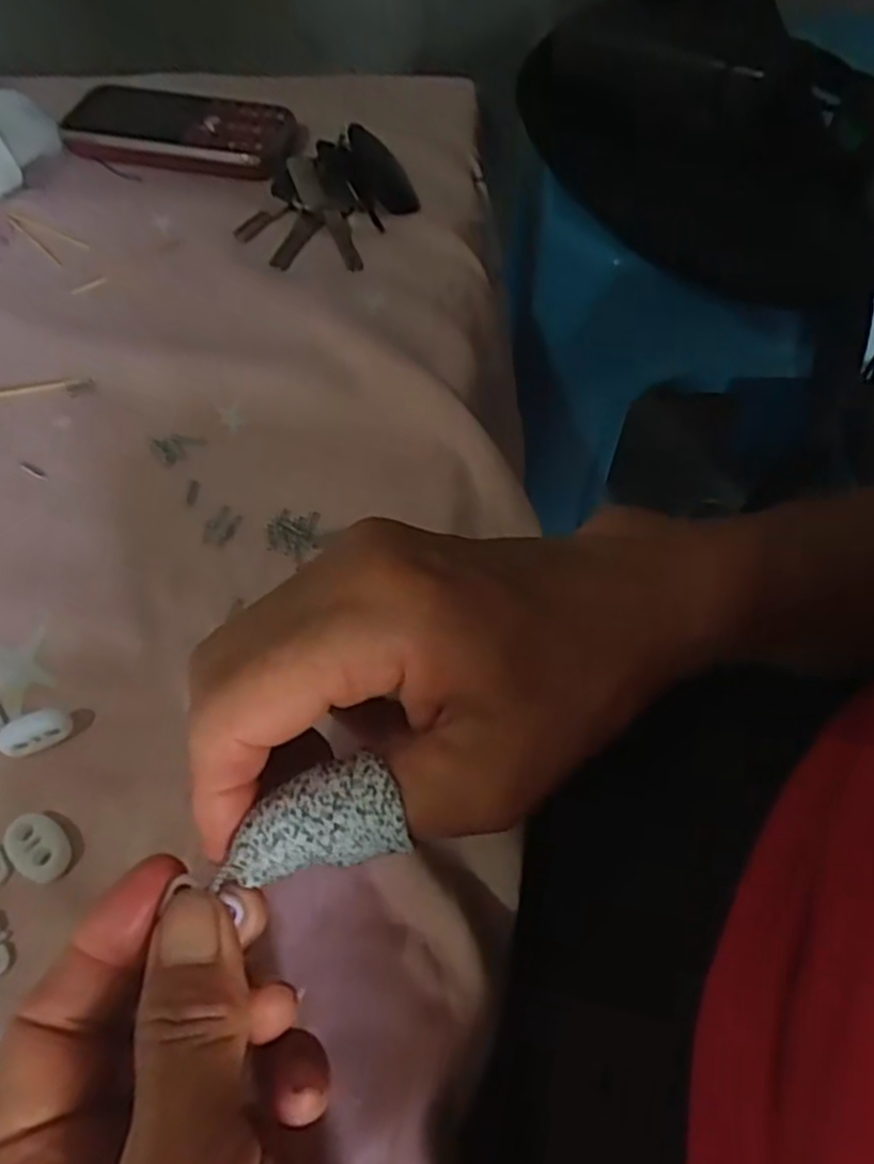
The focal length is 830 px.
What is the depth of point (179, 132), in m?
0.44
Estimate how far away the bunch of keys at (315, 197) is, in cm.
41.0
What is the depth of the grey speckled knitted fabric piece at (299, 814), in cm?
18.9
